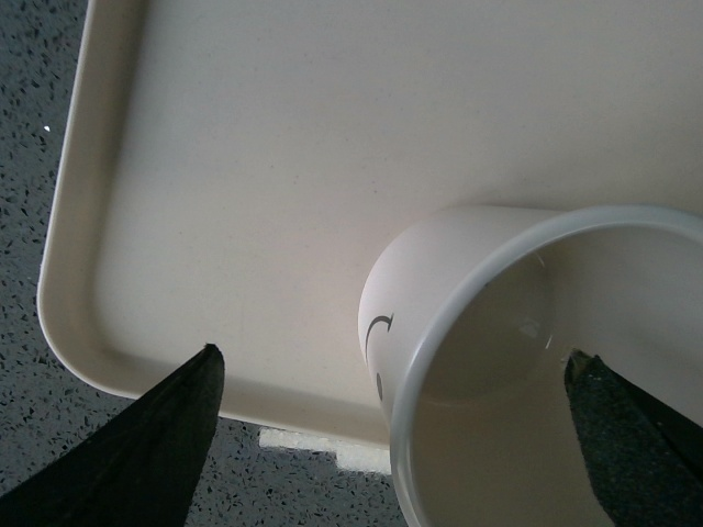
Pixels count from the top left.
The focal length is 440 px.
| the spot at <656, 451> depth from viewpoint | 74 millimetres |
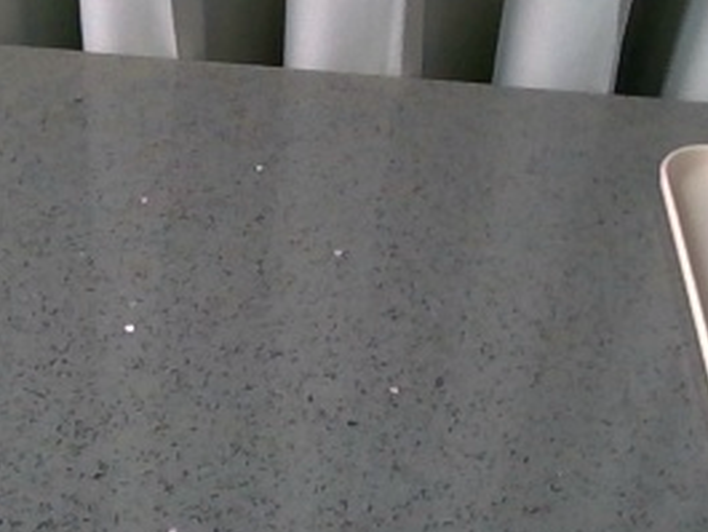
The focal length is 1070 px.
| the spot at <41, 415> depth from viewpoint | 418 millimetres |
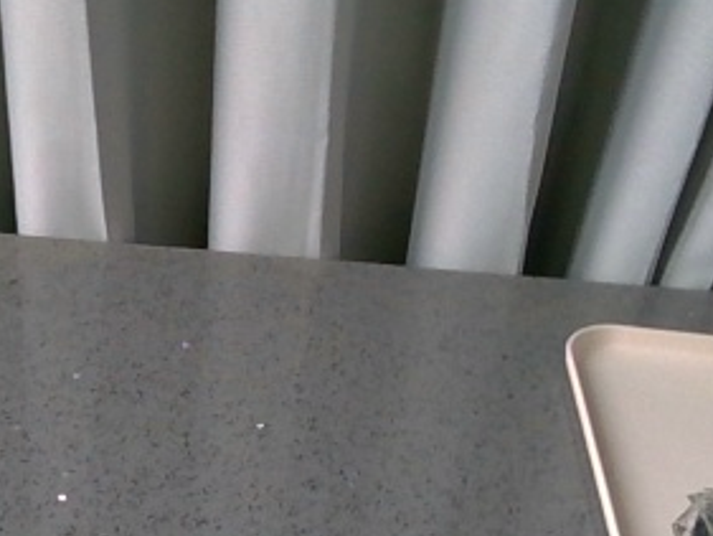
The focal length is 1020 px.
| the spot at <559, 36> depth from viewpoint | 599 millimetres |
